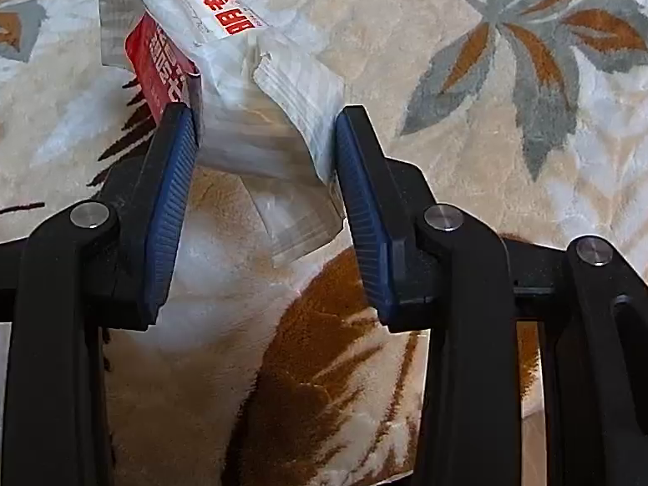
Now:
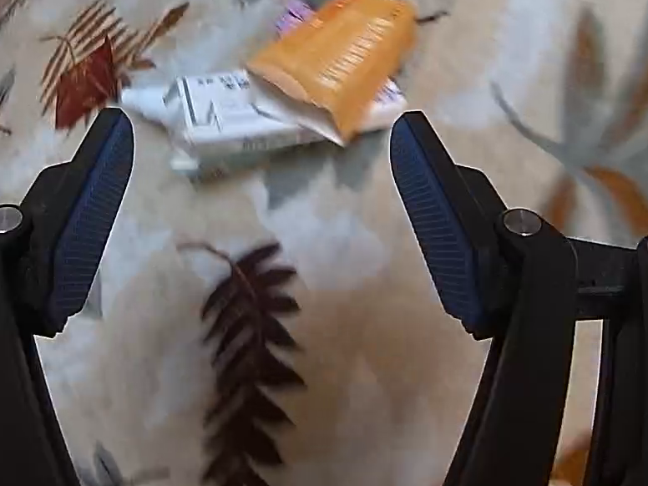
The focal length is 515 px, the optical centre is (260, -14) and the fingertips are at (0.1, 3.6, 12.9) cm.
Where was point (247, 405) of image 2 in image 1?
[148, 145]
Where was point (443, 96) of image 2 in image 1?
out of view
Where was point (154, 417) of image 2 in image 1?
[49, 147]
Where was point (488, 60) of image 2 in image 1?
out of view
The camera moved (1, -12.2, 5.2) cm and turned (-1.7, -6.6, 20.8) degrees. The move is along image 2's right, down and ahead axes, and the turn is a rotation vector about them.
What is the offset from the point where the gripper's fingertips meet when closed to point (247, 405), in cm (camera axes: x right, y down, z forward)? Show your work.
In image 1: (148, 145)
Lens distortion: too large to triangulate
Depth by eye ≈ 18.2 cm
Right of the camera ≈ -0.6 cm
Down from the camera ≈ 19.7 cm
Offset = (right, down, depth) − fingertips = (-0.6, 19.7, 18.2) − (0.1, 3.6, 12.9) = (-0.7, 16.1, 5.3) cm
Between the fingers? no
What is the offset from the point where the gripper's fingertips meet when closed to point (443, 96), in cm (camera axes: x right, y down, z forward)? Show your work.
In image 1: out of view, so can't triangulate
Depth by eye ≈ 25.3 cm
Right of the camera ≈ 9.6 cm
Down from the camera ≈ 5.7 cm
Offset = (right, down, depth) − fingertips = (9.6, 5.7, 25.3) − (0.1, 3.6, 12.9) = (9.5, 2.1, 12.4) cm
Between the fingers? no
